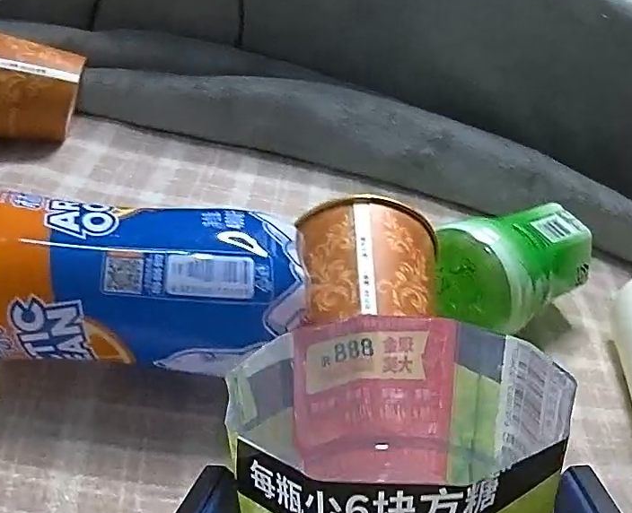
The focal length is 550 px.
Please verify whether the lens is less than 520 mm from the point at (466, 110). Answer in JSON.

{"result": true}

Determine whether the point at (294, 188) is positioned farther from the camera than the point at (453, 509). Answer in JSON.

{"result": true}

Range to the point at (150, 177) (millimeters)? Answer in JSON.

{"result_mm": 313}

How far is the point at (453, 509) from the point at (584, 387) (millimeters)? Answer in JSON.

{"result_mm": 236}

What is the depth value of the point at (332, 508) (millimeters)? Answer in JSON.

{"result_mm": 90}

